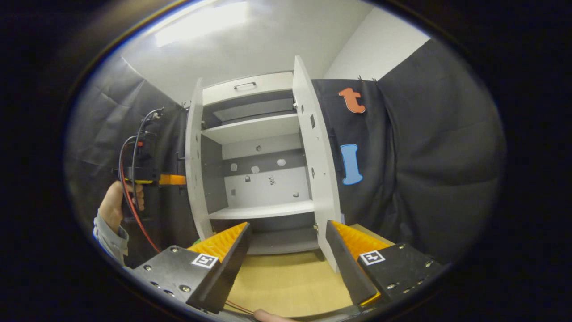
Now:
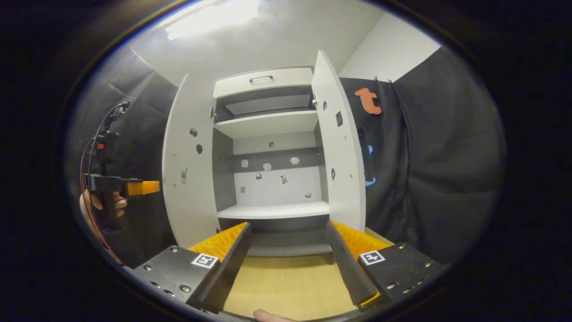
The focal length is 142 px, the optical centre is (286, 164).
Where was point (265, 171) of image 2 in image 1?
[253, 173]
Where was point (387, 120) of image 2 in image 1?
[371, 118]
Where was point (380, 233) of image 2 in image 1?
[373, 230]
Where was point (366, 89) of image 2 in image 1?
[349, 89]
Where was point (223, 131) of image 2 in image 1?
[211, 137]
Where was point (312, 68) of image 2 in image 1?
[292, 73]
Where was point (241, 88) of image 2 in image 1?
[227, 96]
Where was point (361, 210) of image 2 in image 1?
[336, 205]
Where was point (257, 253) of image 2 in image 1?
[252, 252]
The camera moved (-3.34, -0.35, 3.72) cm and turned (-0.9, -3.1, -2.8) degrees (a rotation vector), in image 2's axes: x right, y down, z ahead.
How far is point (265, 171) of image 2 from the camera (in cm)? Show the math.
Match in image 1: (253, 173)
Lens distortion: small
Corrected for the turn = (253, 173) rotated by (0.9, 3.1, 2.8) degrees = (261, 169)
Shift in x = 261 − 265 = -4 px, too small to triangulate
Depth by eye ≈ 79.9 cm
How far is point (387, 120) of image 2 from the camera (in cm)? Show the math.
Match in image 1: (371, 118)
Lens distortion: too large to triangulate
Depth by eye ≈ 82.9 cm
